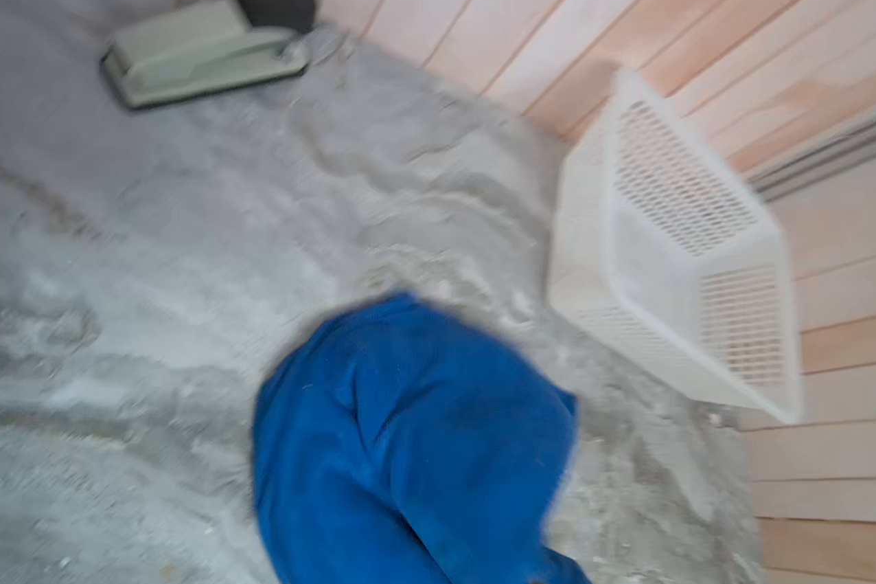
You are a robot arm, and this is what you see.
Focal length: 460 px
Operator: In the real world, how long is the stapler?
Robot: About 5.7 inches
Operator: How far off is the white basket from whoever took this picture?
Robot: About 24.9 inches
